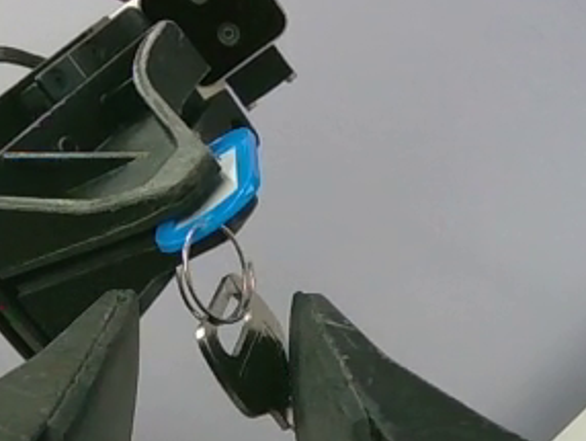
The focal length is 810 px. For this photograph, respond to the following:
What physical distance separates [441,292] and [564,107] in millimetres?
220

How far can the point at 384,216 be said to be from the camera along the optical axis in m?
0.790

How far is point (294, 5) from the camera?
29.60 inches

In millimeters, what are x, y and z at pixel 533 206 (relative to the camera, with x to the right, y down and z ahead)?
(238, -15, 823)

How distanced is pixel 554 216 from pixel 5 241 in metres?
0.722

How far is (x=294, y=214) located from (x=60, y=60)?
0.545 meters

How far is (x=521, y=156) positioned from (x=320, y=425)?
748 mm

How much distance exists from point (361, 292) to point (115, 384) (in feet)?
2.253

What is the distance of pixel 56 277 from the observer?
0.187 m

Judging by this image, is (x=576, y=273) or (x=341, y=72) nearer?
(x=341, y=72)

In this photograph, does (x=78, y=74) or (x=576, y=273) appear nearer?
(x=78, y=74)

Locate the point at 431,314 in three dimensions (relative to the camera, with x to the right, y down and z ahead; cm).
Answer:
(13.5, 9.3, 81.1)

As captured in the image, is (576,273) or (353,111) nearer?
(353,111)

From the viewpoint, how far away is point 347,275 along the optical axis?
0.788 m

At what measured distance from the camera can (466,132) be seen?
80.0 centimetres

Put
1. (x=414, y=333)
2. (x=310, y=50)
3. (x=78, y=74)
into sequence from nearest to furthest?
(x=78, y=74) < (x=310, y=50) < (x=414, y=333)

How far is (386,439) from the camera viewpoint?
80 mm

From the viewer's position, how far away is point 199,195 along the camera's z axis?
0.504 feet

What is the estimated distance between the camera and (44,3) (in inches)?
27.89

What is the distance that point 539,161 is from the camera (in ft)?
2.690

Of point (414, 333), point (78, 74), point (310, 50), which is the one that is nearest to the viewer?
point (78, 74)

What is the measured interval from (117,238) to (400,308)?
0.657 metres

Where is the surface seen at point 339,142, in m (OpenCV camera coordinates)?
(0.043, -0.074, 0.773)
